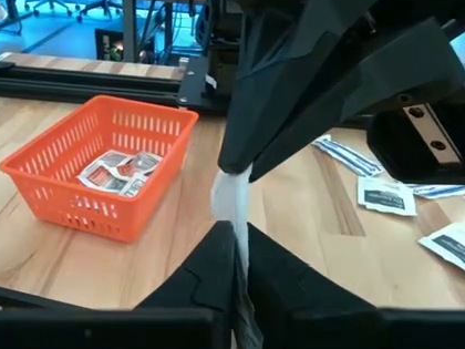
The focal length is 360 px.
The orange basket at [126, 125] is where the small white packet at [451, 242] has to end up. Which way does it move, left or right? Answer: Left
Does forward motion of 0.33 m put the gripper's fingertips on the near side of the point level with the small white packet? Reply YES or NO. Answer: NO
Picture the gripper moving 0.1 m forward the way it points: would its fingertips end up past the orange basket at [126, 125]? Reply YES or NO. Answer: NO
For reaching the orange basket at [126, 125], does the small white packet go up or down in the picture? Answer: Up
